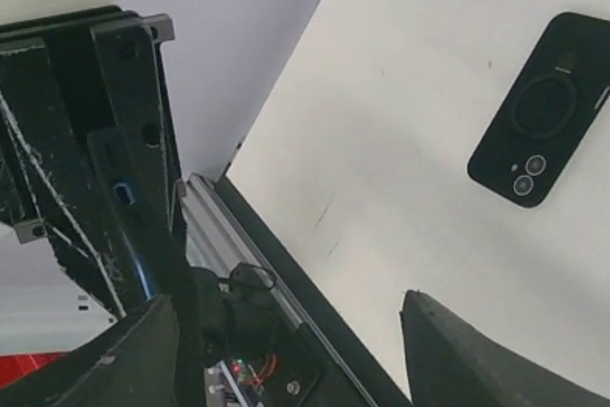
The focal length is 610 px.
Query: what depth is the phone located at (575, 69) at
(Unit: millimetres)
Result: 456
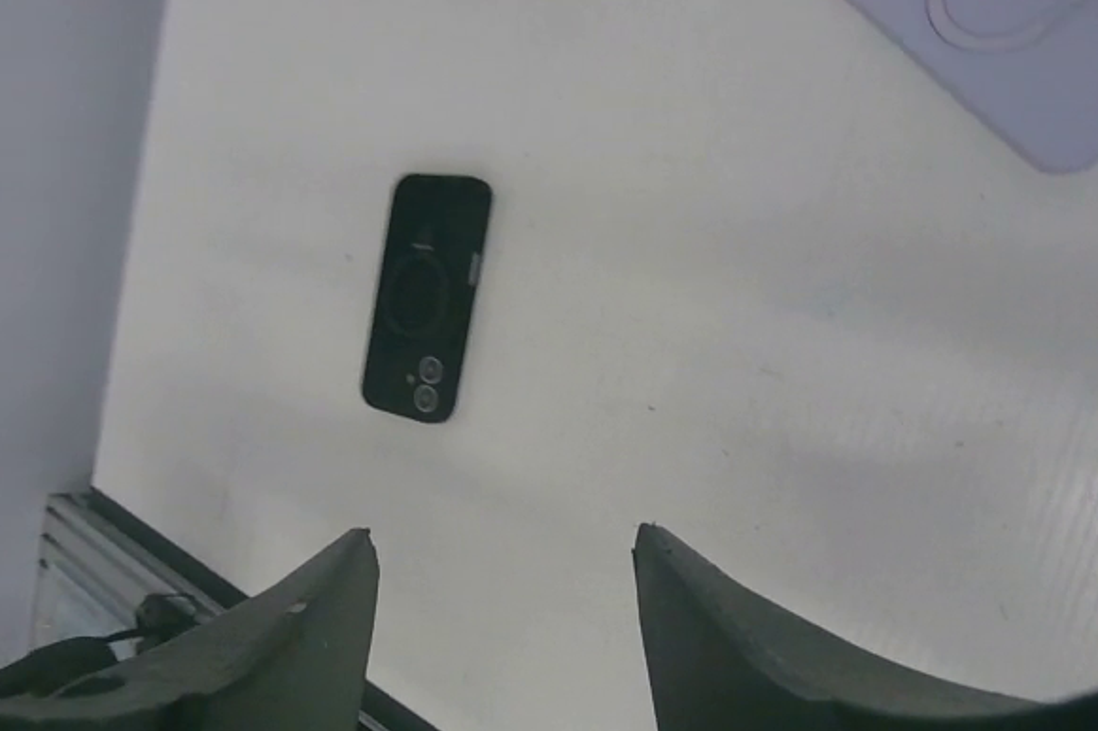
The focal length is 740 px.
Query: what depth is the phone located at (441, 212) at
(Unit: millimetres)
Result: 446
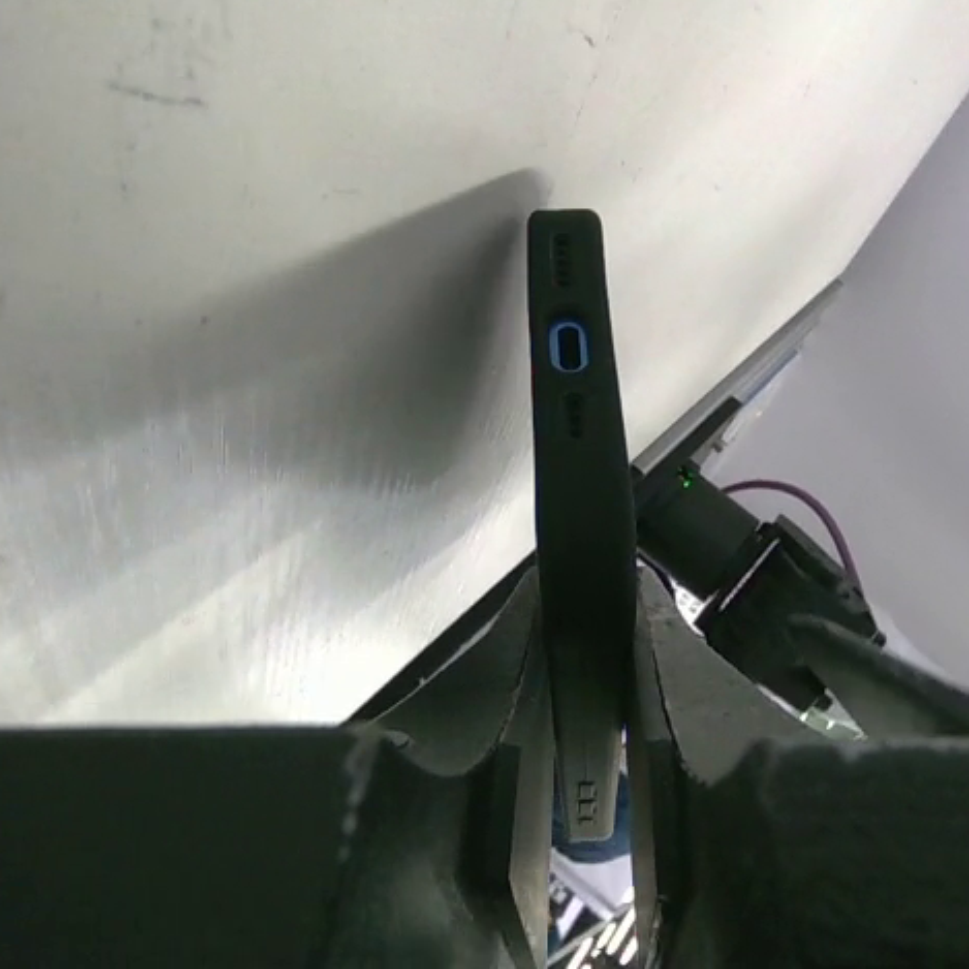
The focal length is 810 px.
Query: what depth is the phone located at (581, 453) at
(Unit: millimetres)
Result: 107
